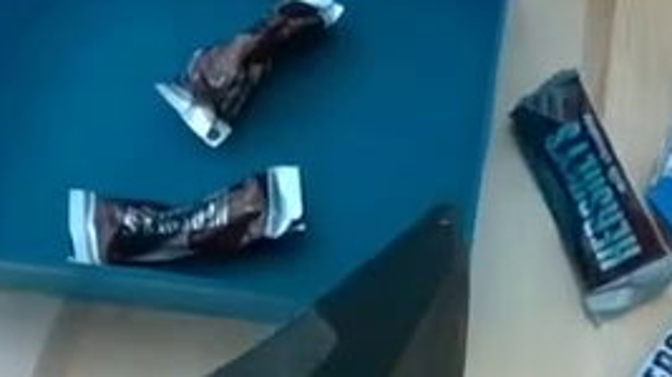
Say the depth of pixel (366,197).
0.296 m
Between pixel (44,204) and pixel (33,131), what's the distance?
0.032 m
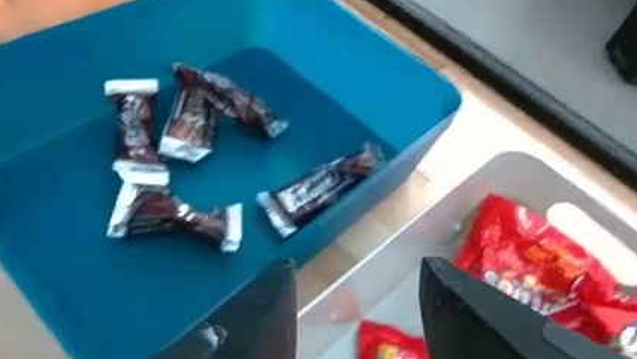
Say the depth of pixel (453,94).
0.304 m
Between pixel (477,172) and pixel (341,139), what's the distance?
0.121 m
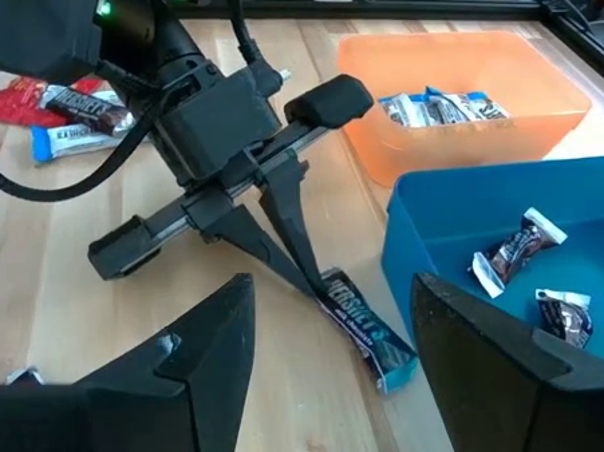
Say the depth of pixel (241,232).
0.246 m
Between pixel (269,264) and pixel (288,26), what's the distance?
0.358 m
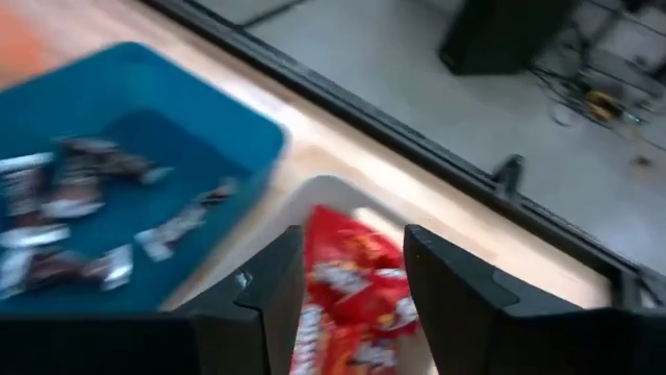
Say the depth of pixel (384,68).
2.042 m
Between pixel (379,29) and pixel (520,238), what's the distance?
2.243 m
